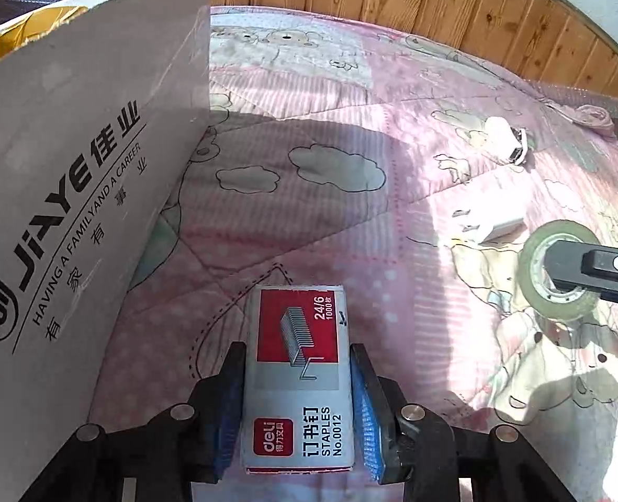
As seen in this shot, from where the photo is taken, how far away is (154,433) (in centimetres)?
6.3

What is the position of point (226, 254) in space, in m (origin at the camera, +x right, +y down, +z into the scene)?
(-0.043, 0.002, 0.165)

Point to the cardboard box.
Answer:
(10, 254)

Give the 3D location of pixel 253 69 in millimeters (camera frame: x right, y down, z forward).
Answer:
(-57, -194, 300)

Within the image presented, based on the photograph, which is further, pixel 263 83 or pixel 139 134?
pixel 263 83

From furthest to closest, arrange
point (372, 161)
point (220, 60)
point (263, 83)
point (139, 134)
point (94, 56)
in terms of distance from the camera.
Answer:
point (220, 60) → point (263, 83) → point (372, 161) → point (139, 134) → point (94, 56)

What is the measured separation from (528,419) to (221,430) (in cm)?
16.2

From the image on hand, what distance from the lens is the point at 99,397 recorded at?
0.111m

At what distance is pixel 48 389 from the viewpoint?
78 mm

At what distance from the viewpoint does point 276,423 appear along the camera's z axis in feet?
0.304

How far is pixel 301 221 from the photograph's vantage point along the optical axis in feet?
0.605

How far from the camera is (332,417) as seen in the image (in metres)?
0.095

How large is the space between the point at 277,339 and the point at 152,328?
0.068m

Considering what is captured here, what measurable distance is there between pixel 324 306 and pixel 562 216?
0.278 meters

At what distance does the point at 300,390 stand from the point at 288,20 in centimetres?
51.6

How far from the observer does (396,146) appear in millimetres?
246

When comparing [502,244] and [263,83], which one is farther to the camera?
[263,83]

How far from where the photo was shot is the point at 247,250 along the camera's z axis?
0.169 metres
